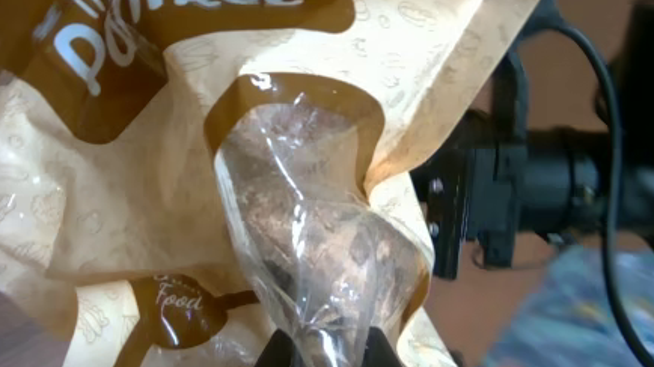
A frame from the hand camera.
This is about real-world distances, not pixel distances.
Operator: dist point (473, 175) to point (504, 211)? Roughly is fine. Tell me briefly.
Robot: Best guess: 28 millimeters.
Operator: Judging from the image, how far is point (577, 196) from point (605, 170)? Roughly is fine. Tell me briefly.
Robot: About 19 millimeters.
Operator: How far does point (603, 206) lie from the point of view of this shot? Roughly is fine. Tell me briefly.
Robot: 257 millimeters.
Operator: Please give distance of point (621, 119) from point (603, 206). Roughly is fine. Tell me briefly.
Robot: About 46 millimeters, straight-line.
